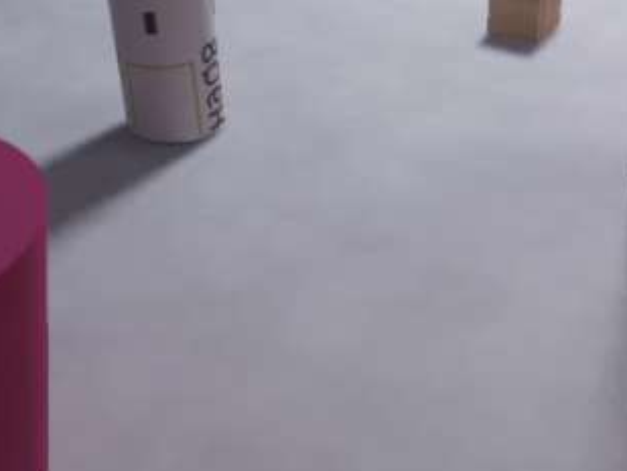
Range to the point at (459, 254)? Reply in plain English.
Looking through the camera, the point at (459, 254) is about 54.9 cm away.

Depth to the block near (524, 3), please. Reply in plain English.
From the viewpoint of this photo, the block near (524, 3) is 71.9 cm away.

depth from camera for the point at (544, 291)
Reply in plain English.
From where the picture was taken, the point at (544, 291) is about 52.3 cm away.

Looking at this photo, what's the depth of the point at (61, 181)? Reply in plain English.
The point at (61, 181) sits 62.0 cm from the camera.

